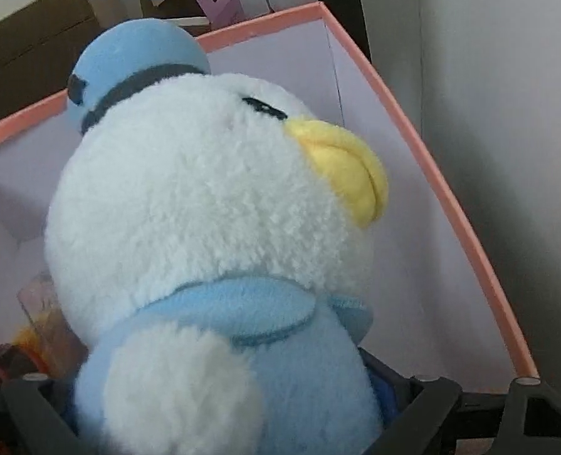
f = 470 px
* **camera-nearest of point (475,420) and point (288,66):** point (475,420)
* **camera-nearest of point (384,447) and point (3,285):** point (384,447)
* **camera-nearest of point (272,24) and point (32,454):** point (32,454)
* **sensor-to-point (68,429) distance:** 70 millimeters
